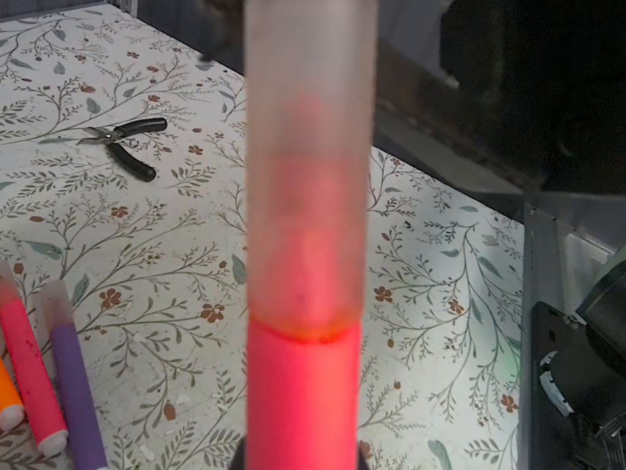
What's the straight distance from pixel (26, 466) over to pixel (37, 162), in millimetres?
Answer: Approximately 255 mm.
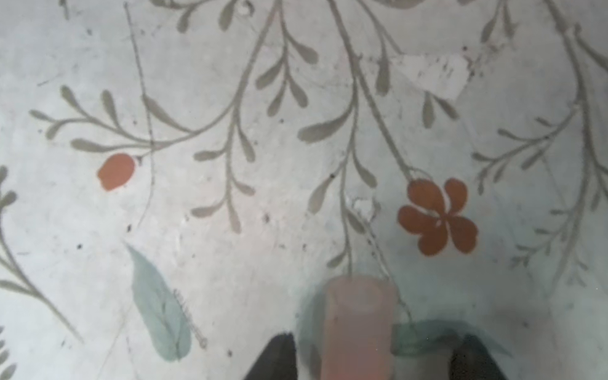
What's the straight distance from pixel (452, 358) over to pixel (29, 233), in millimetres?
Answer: Approximately 109 mm.
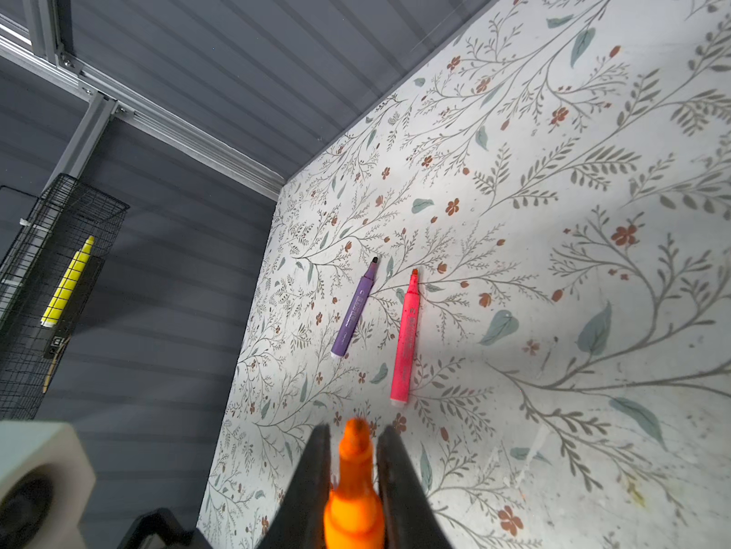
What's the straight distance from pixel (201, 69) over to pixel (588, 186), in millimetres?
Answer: Approximately 622 mm.
